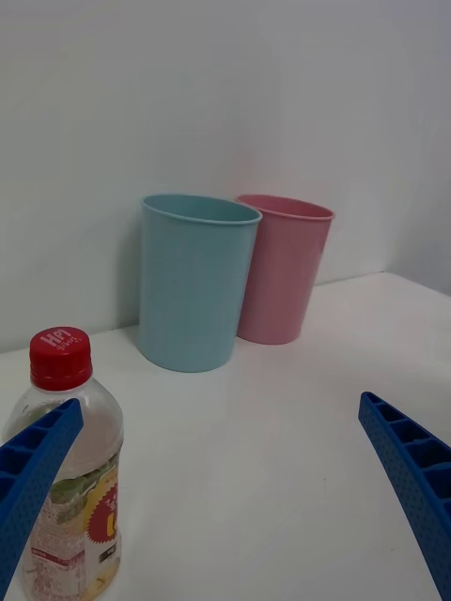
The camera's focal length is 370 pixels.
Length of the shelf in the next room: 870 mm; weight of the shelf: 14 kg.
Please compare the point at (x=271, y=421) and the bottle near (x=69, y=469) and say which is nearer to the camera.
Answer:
The bottle near (x=69, y=469)
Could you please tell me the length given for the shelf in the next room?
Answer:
The shelf in the next room is given as 870 mm long.
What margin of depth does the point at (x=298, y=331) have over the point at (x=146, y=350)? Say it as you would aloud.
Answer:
Eleven centimetres
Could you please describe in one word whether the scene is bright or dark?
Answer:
Bright
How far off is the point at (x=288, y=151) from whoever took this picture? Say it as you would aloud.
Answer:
Sixty-seven centimetres
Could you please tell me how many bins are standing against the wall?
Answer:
Two bins
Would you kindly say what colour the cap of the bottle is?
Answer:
The bottle's cap is red.
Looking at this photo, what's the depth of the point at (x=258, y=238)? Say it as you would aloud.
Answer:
Fifty-seven centimetres
